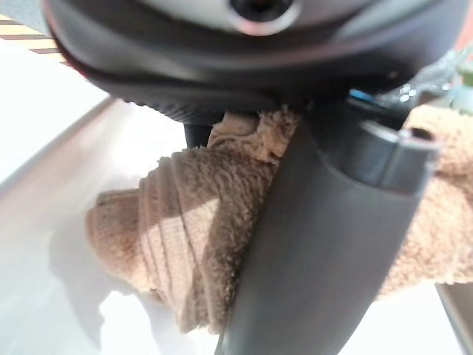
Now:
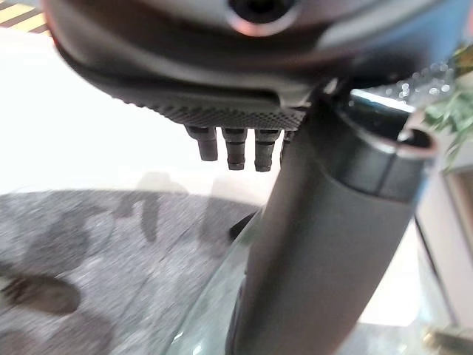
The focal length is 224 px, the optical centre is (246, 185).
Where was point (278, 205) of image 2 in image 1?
moved
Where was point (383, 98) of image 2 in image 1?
moved
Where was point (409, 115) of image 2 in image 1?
on the gripper
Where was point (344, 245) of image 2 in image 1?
on the gripper
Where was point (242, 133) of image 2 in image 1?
moved
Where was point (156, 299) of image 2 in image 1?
out of view
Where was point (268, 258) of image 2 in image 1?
on the gripper
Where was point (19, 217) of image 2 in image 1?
out of view
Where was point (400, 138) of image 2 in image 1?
on the gripper
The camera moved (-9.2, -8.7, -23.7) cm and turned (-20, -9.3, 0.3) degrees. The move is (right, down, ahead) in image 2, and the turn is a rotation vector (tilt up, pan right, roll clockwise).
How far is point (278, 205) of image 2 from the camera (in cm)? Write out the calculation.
Same point in image 1: it moved, so can't triangulate
Depth: about 7.3 cm
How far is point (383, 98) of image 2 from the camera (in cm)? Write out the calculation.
Same point in image 1: it moved, so can't triangulate
Depth: about 5.5 cm
